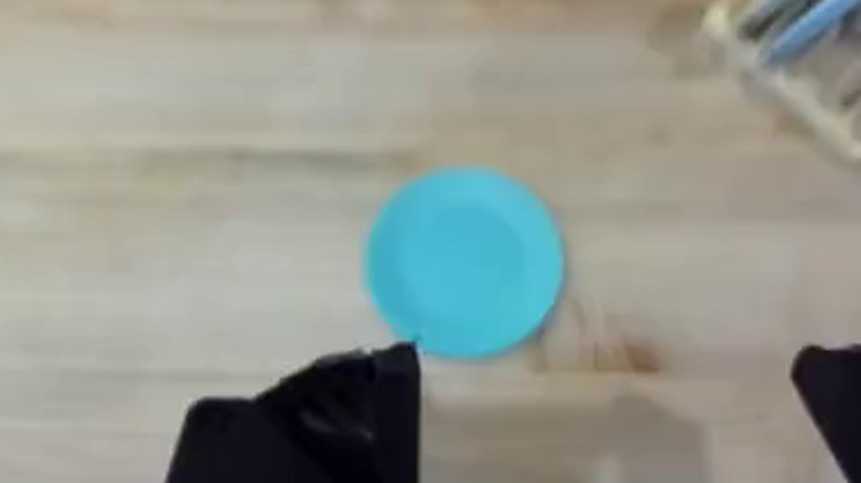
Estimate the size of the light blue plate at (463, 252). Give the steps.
Physical size ≈ 11.3 cm
Edge pixels: (367, 263), (562, 263)
Size in the image = 562 − 367 = 195 px
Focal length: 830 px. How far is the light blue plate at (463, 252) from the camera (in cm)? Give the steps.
Depth = focal length × physical size / size in the image = 830 × 11.3 / 195 = 48.1 cm
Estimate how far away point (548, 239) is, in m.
0.49
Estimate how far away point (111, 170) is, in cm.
51.0
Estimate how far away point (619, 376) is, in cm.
47.7
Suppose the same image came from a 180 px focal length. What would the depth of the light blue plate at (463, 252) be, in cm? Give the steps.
Depth = focal length × physical size / size in the image = 180 × 11.3 / 195 = 10.4 cm
